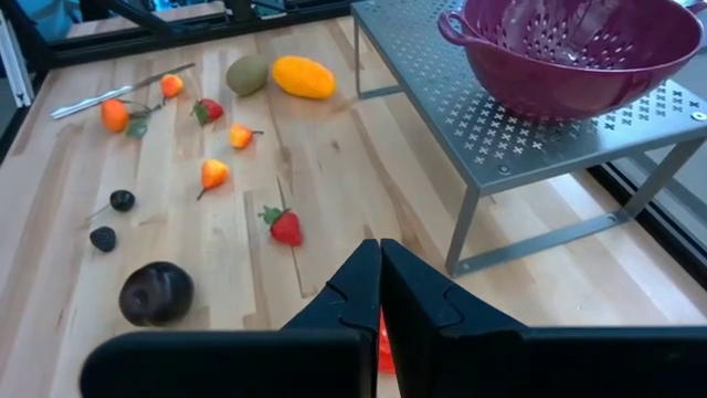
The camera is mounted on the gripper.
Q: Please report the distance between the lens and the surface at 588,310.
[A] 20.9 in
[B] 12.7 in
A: B
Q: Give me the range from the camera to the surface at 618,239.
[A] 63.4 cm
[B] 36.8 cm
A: B
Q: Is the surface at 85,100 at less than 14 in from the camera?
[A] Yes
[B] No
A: B
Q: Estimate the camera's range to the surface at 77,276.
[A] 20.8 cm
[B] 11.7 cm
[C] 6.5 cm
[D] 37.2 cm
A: D
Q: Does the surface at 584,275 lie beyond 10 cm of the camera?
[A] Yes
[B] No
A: A
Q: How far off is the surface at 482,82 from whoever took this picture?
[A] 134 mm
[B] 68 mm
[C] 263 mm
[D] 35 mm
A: C
